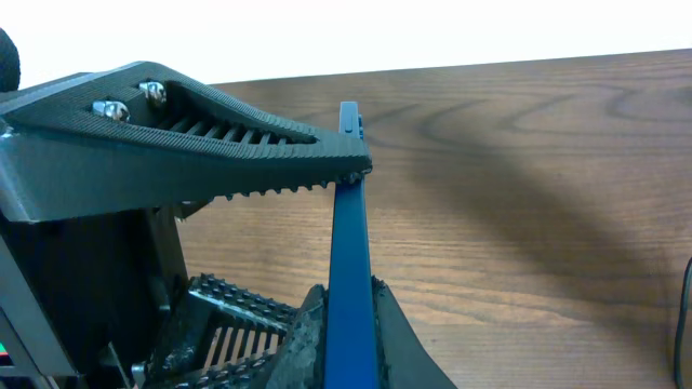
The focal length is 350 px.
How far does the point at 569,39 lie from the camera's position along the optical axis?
46.2 cm

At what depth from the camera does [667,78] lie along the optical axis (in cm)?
45.8

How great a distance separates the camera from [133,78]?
96 mm

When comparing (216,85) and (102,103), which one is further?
(216,85)

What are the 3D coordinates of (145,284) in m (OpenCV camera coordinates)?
(-0.075, 0.035, 0.133)

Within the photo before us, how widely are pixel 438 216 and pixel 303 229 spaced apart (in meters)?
0.167

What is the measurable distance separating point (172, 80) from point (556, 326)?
0.413 m

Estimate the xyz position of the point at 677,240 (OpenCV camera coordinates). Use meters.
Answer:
(0.364, 0.051, 0.379)

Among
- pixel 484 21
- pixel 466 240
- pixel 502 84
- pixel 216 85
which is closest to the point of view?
pixel 466 240

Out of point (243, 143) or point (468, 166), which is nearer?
point (243, 143)

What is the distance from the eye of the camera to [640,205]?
39.8cm

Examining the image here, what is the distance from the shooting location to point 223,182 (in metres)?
0.082

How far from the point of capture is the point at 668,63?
1.530ft

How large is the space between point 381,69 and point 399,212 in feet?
0.743

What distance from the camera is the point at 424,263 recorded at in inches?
15.96

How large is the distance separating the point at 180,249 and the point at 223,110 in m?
0.076

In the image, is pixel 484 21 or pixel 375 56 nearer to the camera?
pixel 484 21

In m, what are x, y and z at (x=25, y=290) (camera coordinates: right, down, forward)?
(-0.069, 0.021, 0.076)

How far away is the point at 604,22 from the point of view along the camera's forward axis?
0.437m

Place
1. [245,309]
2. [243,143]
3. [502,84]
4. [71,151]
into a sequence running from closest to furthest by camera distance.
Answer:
1. [71,151]
2. [243,143]
3. [245,309]
4. [502,84]

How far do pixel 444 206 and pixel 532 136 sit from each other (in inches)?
5.95

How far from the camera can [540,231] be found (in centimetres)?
40.2

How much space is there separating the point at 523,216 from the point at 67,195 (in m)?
0.435
